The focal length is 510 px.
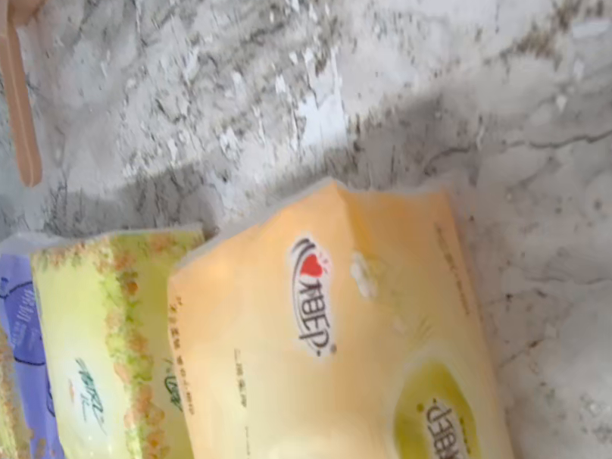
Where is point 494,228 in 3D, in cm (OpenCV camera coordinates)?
(5.3, 0.0, 13.7)

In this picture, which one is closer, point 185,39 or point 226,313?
point 226,313

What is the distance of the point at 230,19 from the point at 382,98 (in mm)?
84

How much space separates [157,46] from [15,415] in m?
0.229

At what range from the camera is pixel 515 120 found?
13.1cm

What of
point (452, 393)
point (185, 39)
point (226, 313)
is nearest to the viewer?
point (452, 393)

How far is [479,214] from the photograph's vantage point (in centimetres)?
14.0

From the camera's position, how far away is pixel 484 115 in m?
0.137

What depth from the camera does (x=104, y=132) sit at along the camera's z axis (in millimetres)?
304

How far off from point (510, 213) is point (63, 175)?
1.009ft

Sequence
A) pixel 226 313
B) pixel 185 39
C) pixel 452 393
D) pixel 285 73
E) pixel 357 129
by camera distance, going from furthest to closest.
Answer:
pixel 185 39 > pixel 285 73 > pixel 357 129 > pixel 226 313 > pixel 452 393

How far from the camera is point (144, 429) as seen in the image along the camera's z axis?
7.80 inches

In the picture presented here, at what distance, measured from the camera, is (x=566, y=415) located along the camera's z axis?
125mm

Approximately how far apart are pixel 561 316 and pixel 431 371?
0.041 meters

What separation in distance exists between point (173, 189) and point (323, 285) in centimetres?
16.1

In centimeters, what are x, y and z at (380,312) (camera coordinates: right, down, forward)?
(1.7, 1.7, 10.9)

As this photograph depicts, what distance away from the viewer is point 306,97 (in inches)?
7.33

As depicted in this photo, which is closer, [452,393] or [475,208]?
[452,393]

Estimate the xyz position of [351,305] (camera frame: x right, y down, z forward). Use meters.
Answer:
(0.010, 0.016, 0.110)

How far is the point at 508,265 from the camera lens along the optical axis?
134mm

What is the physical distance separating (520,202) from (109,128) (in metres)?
0.239

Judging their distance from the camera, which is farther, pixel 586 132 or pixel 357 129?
pixel 357 129

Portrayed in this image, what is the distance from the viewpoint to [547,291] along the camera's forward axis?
127mm
